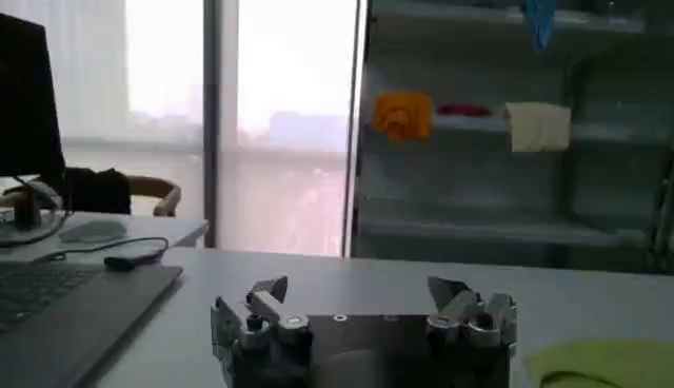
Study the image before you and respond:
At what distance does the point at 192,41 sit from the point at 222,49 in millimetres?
155

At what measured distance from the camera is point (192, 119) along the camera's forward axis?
68.09 inches

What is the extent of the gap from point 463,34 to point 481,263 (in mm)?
945

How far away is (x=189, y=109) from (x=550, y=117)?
1.561 metres

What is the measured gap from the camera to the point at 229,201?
5.832 ft

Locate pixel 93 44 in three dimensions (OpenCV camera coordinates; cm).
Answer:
(-119.2, -74.6, 167.6)

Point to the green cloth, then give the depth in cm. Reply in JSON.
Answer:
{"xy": [606, 364], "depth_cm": 35.5}

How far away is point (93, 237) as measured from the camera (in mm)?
621

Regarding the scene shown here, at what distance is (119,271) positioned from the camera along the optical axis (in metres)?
0.471

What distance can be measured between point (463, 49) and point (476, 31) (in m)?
0.211

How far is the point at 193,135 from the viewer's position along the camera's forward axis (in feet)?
5.716

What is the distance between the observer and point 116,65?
5.550 ft

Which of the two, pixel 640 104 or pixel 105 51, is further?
pixel 105 51

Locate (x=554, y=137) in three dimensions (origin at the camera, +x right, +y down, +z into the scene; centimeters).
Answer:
(70.4, -19.8, 112.4)

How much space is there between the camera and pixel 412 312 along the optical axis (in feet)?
1.443

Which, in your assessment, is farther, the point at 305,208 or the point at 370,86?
the point at 305,208

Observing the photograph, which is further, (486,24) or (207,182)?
(207,182)

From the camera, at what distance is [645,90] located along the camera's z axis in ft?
4.398
